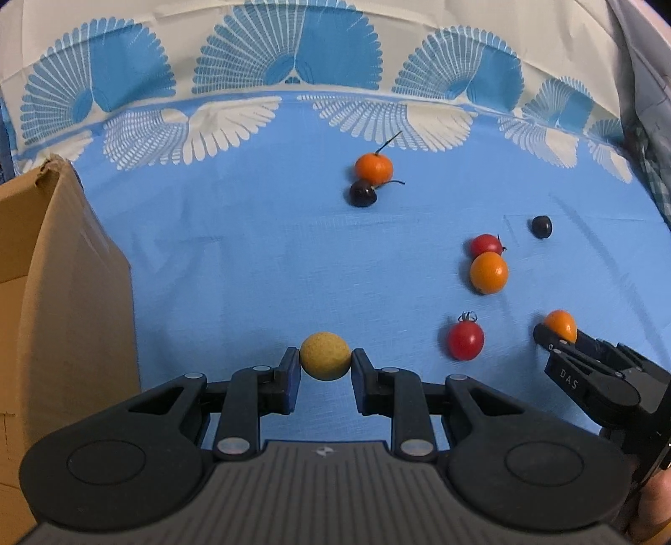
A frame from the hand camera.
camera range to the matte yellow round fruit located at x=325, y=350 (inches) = 5.5
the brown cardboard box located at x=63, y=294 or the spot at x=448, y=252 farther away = spot at x=448, y=252
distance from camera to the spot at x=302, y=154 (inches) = 12.9
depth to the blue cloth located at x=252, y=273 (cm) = 25.5
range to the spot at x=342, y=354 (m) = 0.141
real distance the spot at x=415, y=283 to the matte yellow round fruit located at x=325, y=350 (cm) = 15.0
